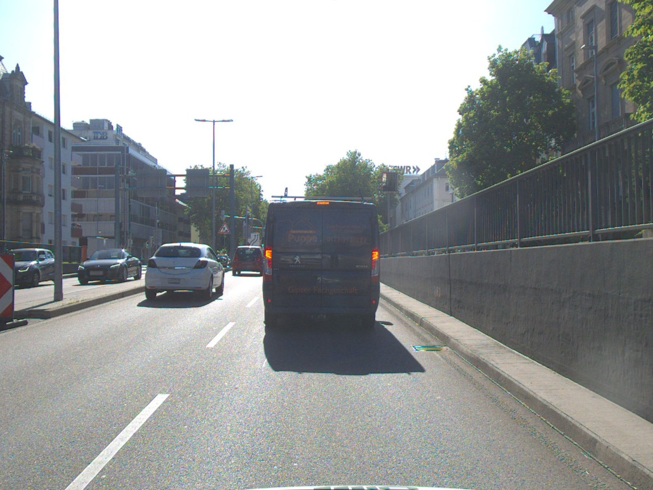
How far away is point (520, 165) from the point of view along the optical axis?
36712 millimetres

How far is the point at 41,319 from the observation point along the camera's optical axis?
12.5 meters

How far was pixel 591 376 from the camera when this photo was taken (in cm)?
632

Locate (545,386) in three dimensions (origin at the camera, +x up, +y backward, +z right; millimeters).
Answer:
(-1318, -6450, 2141)

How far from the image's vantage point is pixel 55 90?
14812 millimetres

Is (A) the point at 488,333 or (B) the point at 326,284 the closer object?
(A) the point at 488,333

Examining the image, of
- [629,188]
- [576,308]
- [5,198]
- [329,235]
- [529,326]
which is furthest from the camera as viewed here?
[5,198]

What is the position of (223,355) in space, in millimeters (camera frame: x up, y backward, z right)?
(-1417, -8902, -1393)

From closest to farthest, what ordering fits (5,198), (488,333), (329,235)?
(488,333)
(329,235)
(5,198)

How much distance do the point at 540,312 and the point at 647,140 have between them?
8.14ft

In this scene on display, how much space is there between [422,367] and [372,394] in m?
1.53

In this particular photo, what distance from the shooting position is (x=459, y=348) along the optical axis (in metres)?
9.44

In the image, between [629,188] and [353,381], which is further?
[353,381]

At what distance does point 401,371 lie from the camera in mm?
7954

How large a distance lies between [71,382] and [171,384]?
1060 mm

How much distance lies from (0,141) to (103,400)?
59.5 metres

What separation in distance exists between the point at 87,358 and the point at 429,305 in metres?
7.99

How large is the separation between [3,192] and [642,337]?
204ft

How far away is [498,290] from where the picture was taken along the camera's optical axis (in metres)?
9.41

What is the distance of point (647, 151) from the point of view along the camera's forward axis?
590cm

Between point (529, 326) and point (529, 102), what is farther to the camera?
point (529, 102)

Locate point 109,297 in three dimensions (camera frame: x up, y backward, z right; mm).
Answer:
(-1242, -16347, -5361)

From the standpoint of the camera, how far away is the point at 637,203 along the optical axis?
611cm
